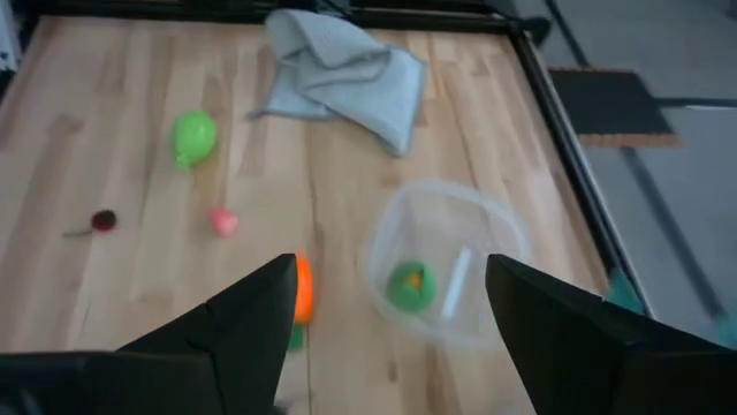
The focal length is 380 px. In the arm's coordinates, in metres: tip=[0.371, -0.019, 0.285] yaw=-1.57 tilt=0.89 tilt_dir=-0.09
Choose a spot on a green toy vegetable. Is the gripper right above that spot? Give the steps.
Green toy vegetable: pixel (196, 127)
Where the gripper would land: (344, 377)
Error right in the picture ≈ -0.180 m
Error up in the picture ≈ 0.255 m
Picture right, in the arm's axes = (cos(yaw), sin(yaw)) = (cos(-1.57), sin(-1.57)) = (0.001, -1.000)
Picture up, in the arm's axes = (-sin(yaw), cos(yaw)) = (1.000, 0.001)
Move = error right · picture right + error up · picture up = -0.180 · (0.001, -1.000) + 0.255 · (1.000, 0.001) = (0.255, 0.180) m
New position = tip + move = (0.371, -0.019) + (0.255, 0.180) = (0.626, 0.161) m
Distance to move = √(0.255² + 0.180²) = 0.312 m
Lined up (within 0.02 m)? 0.312 ≥ 0.02, so no
